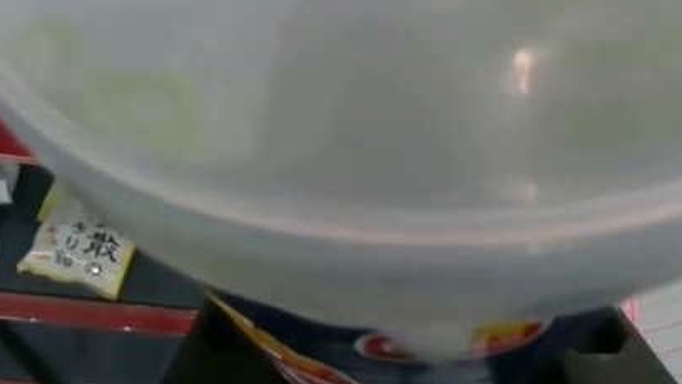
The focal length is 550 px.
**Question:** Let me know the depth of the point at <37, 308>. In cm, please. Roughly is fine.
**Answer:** The distance from the camera to the point at <37, 308> is 69 centimetres.

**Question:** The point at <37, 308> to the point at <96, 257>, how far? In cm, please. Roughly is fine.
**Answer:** In the real scene, the point at <37, 308> and the point at <96, 257> are separated by 10 centimetres, point to point.

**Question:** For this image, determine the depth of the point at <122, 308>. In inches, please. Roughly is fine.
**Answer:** From where the picture was taken, the point at <122, 308> is about 27 inches away.

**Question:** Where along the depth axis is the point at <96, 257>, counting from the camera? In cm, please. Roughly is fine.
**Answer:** From the lens, the point at <96, 257> is about 69 centimetres away.

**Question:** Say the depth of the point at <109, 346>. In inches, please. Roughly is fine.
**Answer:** Measured from the camera, the point at <109, 346> is 41 inches away.

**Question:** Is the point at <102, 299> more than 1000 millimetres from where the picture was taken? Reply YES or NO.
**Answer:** NO

